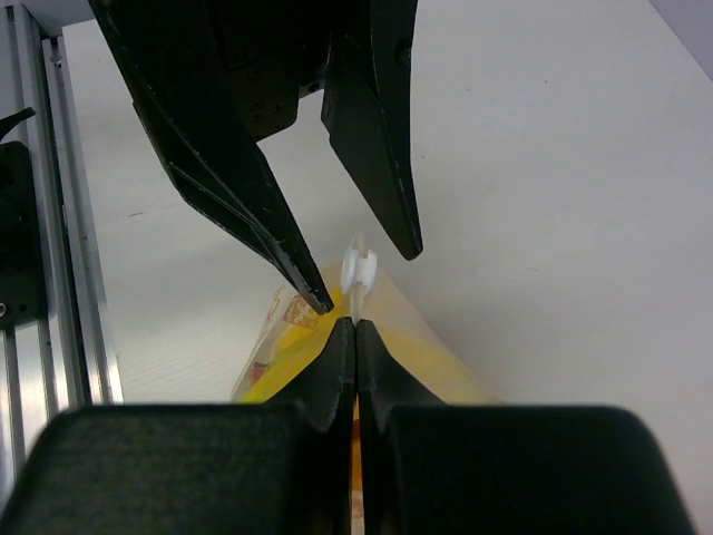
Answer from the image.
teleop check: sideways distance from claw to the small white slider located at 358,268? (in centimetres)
right 0.1 centimetres
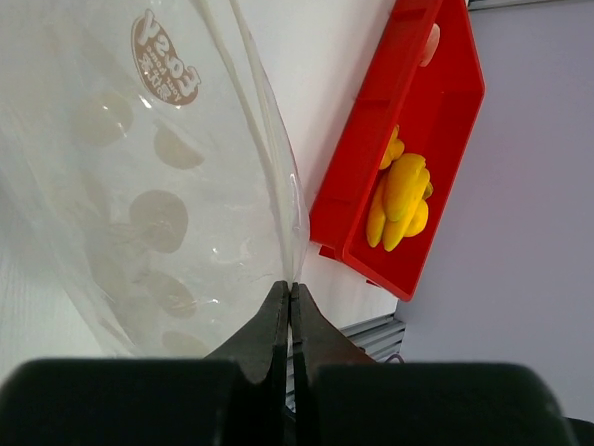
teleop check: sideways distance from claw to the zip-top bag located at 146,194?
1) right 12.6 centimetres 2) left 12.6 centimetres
2) left 12.6 centimetres
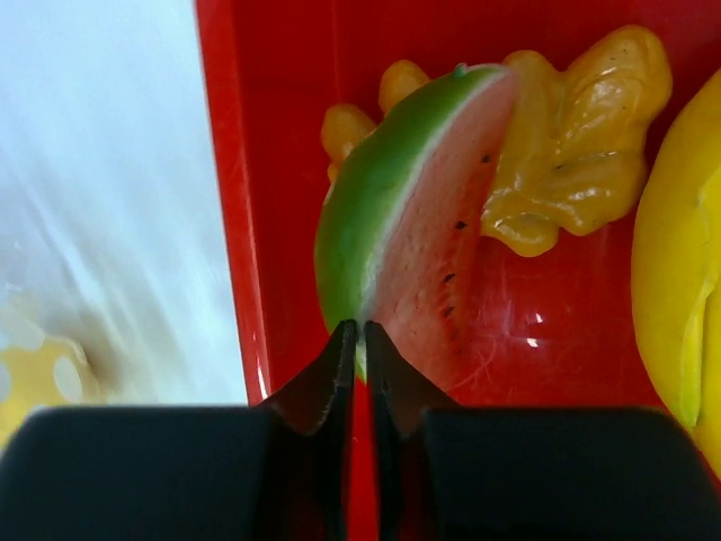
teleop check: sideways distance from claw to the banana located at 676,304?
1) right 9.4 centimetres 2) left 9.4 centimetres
1) right 9.4 centimetres
